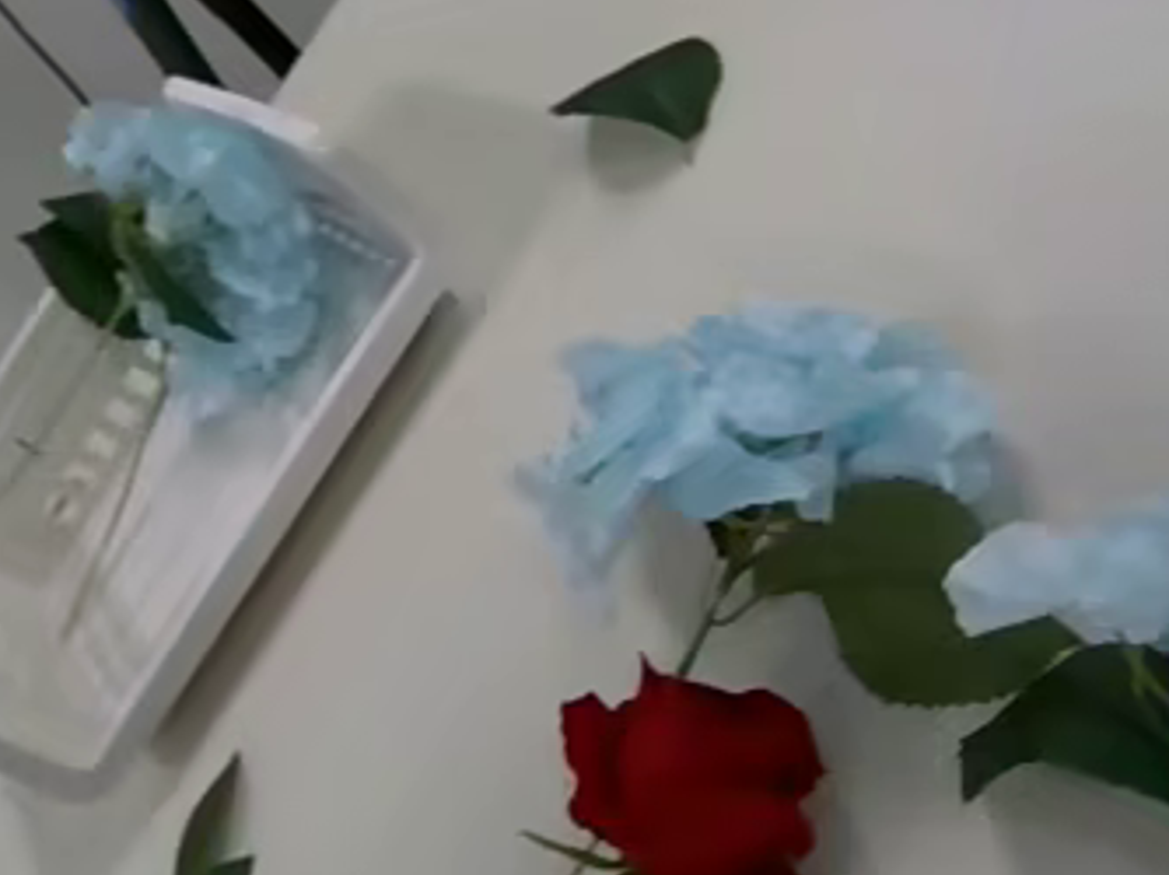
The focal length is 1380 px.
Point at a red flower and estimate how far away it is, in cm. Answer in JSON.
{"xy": [701, 796], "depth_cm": 41.0}
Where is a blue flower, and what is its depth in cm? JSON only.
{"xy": [771, 400], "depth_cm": 41.6}
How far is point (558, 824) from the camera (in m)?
0.52
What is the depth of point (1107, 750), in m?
0.35
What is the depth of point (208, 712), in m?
0.73
